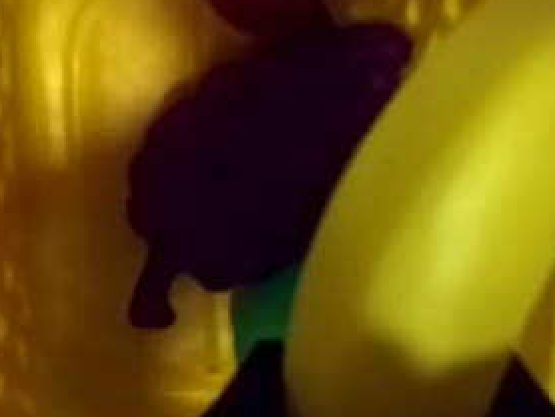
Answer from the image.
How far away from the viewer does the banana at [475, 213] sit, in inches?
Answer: 3.4 inches.
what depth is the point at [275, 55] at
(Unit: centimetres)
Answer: 25.5 centimetres.
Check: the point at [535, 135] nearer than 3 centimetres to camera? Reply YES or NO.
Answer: NO.
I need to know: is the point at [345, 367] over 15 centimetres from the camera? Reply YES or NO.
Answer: NO.
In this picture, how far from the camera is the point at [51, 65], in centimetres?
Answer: 25.5 centimetres.
